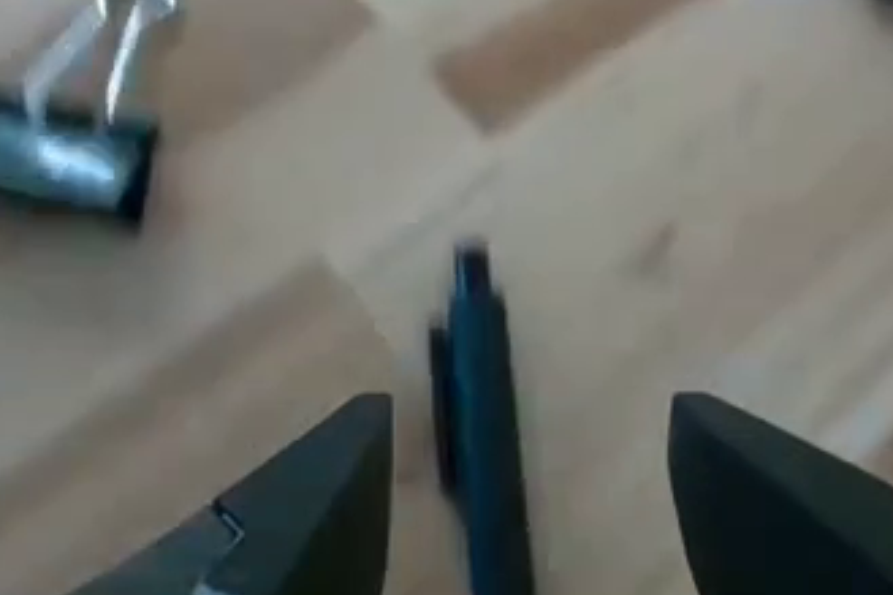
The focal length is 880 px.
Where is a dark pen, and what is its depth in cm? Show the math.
Pixel: (476, 479)
Endpoints: (458, 507), (525, 500)
Size in the image = √((525 - 458)² + (507 - 500)²) = 67 px
Real size ≈ 1.2 cm
Depth = focal length · real size / size in the image = 880 · 1.2 / 67 = 15.8 cm
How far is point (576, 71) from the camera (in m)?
0.190
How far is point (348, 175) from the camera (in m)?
0.177
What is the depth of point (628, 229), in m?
0.179
